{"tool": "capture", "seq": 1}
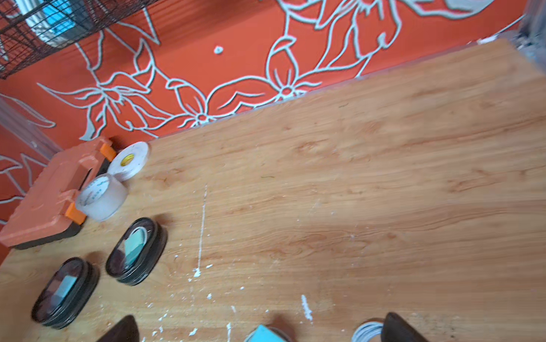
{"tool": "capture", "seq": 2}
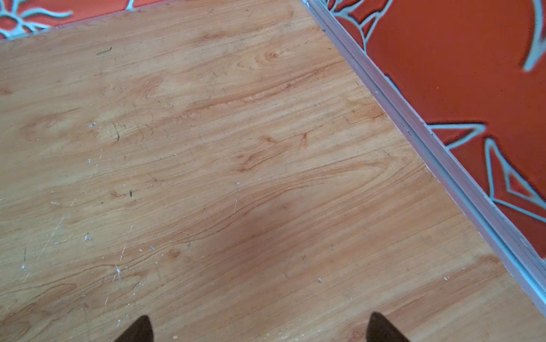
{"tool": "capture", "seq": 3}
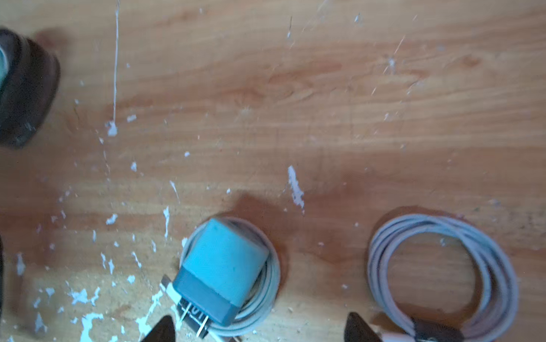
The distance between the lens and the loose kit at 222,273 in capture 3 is 14 centimetres.
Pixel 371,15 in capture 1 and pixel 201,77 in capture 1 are 38 centimetres apart.
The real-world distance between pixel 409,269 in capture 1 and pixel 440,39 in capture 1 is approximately 47 centimetres.
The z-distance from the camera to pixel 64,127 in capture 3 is 24 centimetres.
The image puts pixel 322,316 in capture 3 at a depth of 15 centimetres.
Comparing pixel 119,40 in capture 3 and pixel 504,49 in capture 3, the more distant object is pixel 119,40 in capture 3.
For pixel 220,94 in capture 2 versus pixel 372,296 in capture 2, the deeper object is pixel 220,94 in capture 2.
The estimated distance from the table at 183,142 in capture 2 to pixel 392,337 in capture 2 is 24 centimetres.
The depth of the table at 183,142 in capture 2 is 26 centimetres.
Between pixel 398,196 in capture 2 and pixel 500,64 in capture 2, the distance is 15 centimetres.
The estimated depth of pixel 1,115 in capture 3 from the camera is 22 centimetres.
